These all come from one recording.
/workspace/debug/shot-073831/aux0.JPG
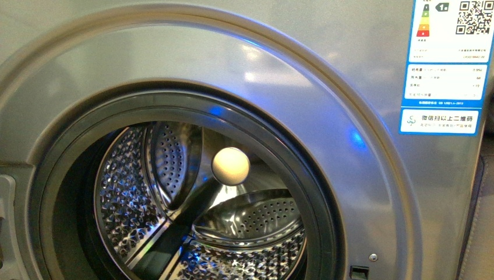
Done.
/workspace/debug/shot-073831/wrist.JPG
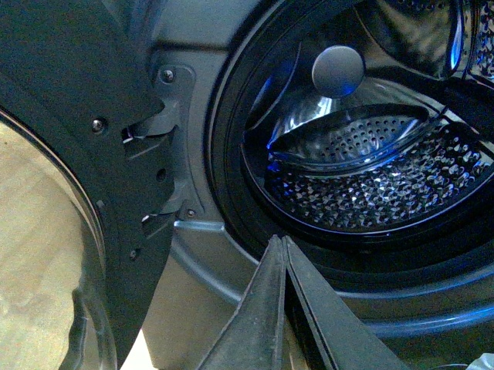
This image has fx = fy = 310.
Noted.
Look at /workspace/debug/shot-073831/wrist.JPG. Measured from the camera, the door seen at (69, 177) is 168 millimeters away.
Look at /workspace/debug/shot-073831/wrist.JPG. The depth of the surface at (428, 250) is 398 millimeters.
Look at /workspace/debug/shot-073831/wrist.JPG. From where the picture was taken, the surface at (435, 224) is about 423 millimeters away.
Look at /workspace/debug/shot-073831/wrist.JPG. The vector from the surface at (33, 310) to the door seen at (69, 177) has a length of 69 millimeters.
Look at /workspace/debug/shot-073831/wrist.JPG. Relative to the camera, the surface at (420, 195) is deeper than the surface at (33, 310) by 443 millimeters.
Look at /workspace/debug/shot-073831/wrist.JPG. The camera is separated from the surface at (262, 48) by 226 millimeters.
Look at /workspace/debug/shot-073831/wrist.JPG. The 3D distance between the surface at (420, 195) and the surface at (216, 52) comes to 517 millimeters.
